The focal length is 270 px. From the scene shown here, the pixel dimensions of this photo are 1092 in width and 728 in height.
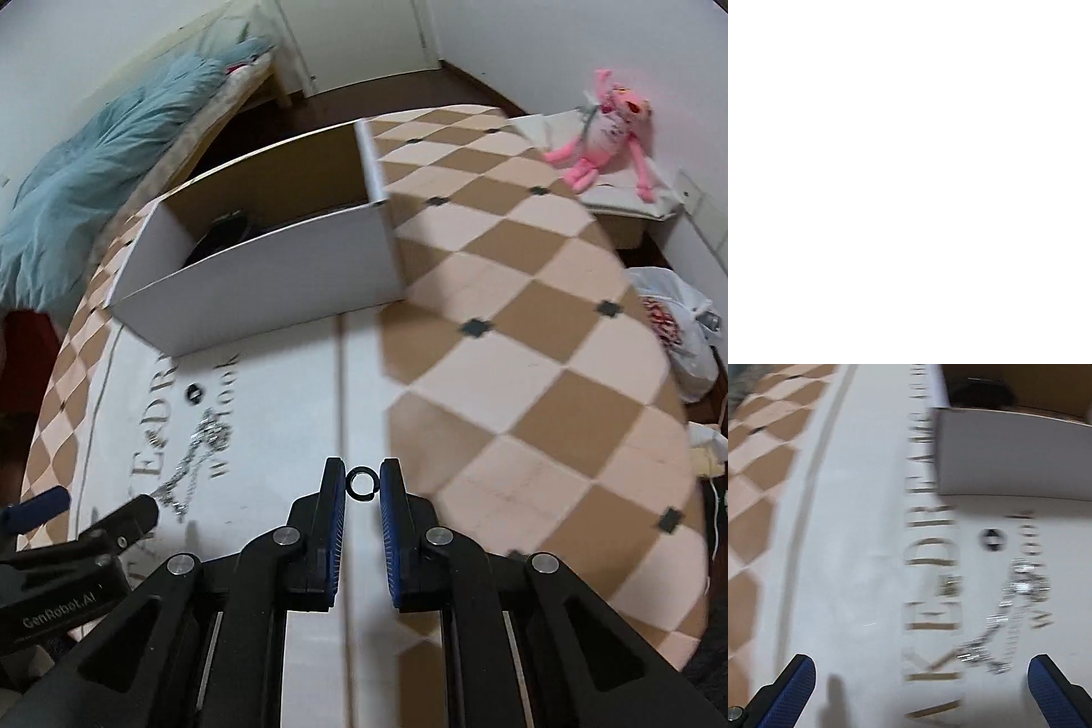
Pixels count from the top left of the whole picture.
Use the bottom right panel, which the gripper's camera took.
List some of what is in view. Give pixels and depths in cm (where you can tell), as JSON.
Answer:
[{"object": "silver chain bracelet", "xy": [1007, 619]}, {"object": "open white cardboard box", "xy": [1041, 456], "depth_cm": 13.8}]

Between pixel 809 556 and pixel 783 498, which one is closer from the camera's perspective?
pixel 809 556

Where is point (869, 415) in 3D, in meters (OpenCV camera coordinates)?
(-0.037, -0.120, 0.223)

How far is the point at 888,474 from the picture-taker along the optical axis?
188mm

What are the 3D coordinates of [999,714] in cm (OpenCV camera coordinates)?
(4.7, 8.7, 11.5)

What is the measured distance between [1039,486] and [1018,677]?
12.2 centimetres

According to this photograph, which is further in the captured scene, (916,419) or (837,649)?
(916,419)

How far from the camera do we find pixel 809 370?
0.947 ft

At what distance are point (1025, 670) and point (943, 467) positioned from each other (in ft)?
0.404

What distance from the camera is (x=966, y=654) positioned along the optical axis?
0.131 m

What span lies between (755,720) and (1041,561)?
166 mm

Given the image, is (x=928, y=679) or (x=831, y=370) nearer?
(x=928, y=679)

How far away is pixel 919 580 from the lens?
0.151m

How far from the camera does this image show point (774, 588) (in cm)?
15.3

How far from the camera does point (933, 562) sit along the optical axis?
15.5cm

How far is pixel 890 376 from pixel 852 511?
0.188 meters

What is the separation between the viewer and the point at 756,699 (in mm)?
69

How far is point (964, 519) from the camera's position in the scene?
0.550ft
